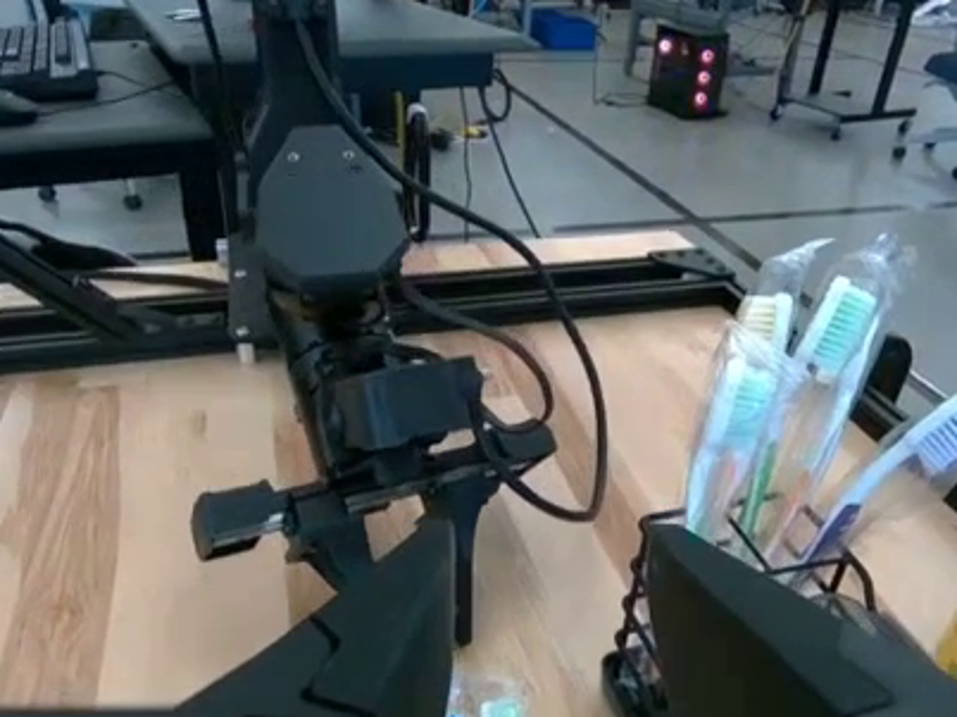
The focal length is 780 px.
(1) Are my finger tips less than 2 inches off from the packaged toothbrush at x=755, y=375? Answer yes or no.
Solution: no
